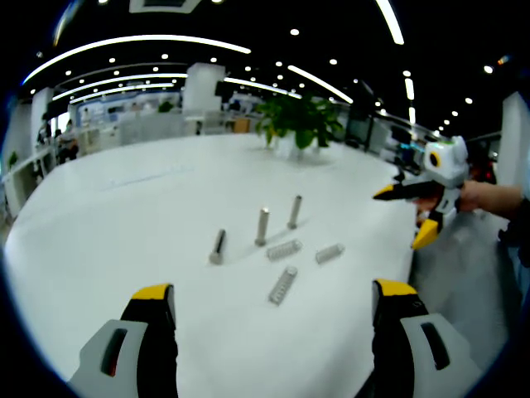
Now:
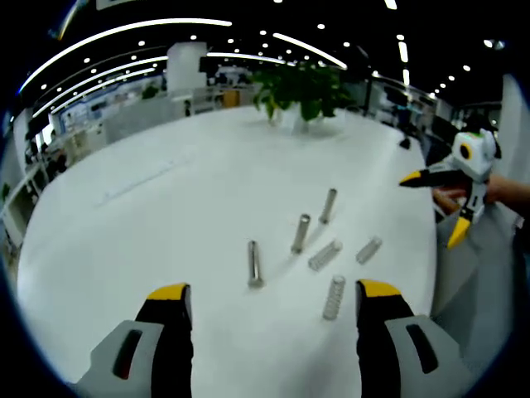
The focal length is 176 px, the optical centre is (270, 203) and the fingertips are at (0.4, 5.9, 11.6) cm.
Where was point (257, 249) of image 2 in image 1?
[226, 236]
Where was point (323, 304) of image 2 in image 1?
[271, 289]
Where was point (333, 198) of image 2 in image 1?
[299, 204]
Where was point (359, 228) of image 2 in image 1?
[325, 235]
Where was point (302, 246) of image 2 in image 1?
[265, 241]
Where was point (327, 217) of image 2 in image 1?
[295, 223]
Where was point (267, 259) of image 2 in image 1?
[231, 245]
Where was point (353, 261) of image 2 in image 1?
[310, 259]
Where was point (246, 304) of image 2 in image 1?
[203, 275]
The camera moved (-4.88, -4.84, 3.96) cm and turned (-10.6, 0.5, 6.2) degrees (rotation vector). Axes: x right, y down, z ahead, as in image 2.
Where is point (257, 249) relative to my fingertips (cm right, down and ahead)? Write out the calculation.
Same point in image 1: (226, 236)
Lens distortion: small
Without the rotation = (226, 236) rotated by (10.6, -0.5, -6.2) degrees = (227, 208)
Parallax in y = 208 − 249 = -41 px
Pixels from centre = 208 − 203 = 5 px
Depth = (focal length × move down − pixels from centre × move ahead) / parallax = (176 × (-4.84) − 5 × 3.96) / (-41) = (-851.84 − 19.8) / (-41) = -871.64 / (-41) = 21.3 cm
Right of the camera = (x − centre x) × depth / focal length = (257 − 270) × 21.3 / 176 = -1.6 cm
Down from the camera = (y − centre y) × depth / focal length = (249 − 203) × 21.3 / 176 = 5.6 cm
Offset = (right, down, depth) − fingertips = (-1.6, 5.6, 21.3) − (0.4, 5.9, 11.6) = (-2.0, -0.3, 9.7) cm
Between the fingers? no
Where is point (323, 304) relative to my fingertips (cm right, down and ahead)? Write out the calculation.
Same point in image 1: (271, 289)
Lens distortion: too large to triangulate
Estimated depth ≈ 16.3 cm
Right of the camera ≈ 5.8 cm
Down from the camera ≈ 11.0 cm
Offset = (right, down, depth) − fingertips = (5.8, 11.0, 16.3) − (0.4, 5.9, 11.6) = (5.4, 5.1, 4.7) cm
Between the fingers? no
